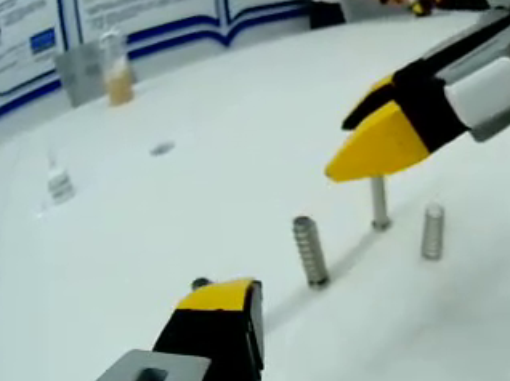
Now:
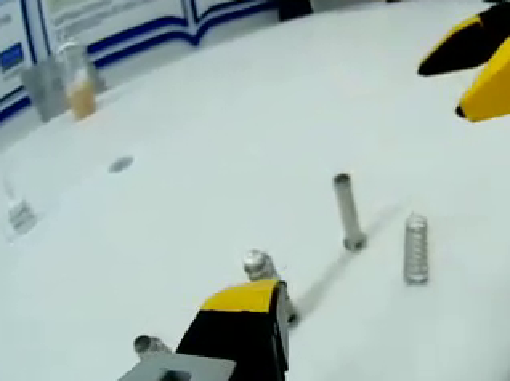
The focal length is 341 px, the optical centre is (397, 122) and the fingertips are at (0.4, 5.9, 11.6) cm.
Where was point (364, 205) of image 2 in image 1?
[391, 194]
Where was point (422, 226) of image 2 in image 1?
[440, 214]
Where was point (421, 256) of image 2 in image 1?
[437, 240]
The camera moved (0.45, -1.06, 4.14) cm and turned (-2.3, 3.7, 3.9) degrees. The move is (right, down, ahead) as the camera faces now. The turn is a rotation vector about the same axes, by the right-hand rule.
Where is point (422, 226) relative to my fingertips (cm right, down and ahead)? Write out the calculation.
Match in image 1: (440, 214)
Lens distortion: small
Corrected for the turn = (440, 214) rotated by (2.3, -3.7, -3.9) degrees = (423, 197)
Disparity in y = 197 - 226 = -29 px
Pixels from centre = 197 - 122 = 75 px
Depth = (focal length * move down - pixels from centre * move ahead) / disparity = (341 * (-1.06) - 75 * 4.14) / (-29) = (-361.46 - 310.5) / (-29) = -671.96 / (-29) = 23.2 cm
Right of the camera ~ 1.8 cm
Down from the camera ~ 7.3 cm
From the fingertips = (right, down, depth) - fingertips = (1.8, 7.3, 23.2) - (0.4, 5.9, 11.6) = (1.4, 1.4, 11.6) cm
Is that point where the fingertips would close? no
